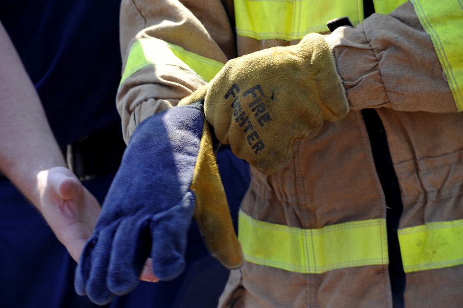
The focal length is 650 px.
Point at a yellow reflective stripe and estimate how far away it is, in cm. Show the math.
Pixel: (313, 245)
Edge pixels: (240, 242), (386, 246)
Size in the image = sqrt((386 - 240)^2 + (246 - 242)^2) = 146 px
Real size: about 20.7 cm
Depth = focal length * real size / size in the image = 650 * 20.7 / 146 = 92.2 cm
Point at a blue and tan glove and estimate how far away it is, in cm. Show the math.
Pixel: (273, 100)
Edge pixels: (215, 130), (335, 69)
Size in the image = sqrt((335 - 215)^2 + (130 - 69)^2) = 135 px
Real size: about 17.0 cm
Depth = focal length * real size / size in the image = 650 * 17.0 / 135 = 81.9 cm
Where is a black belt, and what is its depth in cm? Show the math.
Pixel: (96, 153)
Edge pixels: (69, 168), (122, 139)
Size in the image = sqrt((122 - 69)^2 + (168 - 139)^2) = 60 px
Real size: about 11.6 cm
Depth = focal length * real size / size in the image = 650 * 11.6 / 60 = 125.7 cm
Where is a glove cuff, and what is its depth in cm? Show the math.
Pixel: (325, 75)
Edge pixels: (310, 33), (340, 119)
Size in the image = sqrt((340 - 310)^2 + (119 - 33)^2) = 91 px
Real size: about 11.4 cm
Depth = focal length * real size / size in the image = 650 * 11.4 / 91 = 81.4 cm
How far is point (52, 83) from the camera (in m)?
1.237
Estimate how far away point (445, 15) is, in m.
0.803
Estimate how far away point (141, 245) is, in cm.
73.6
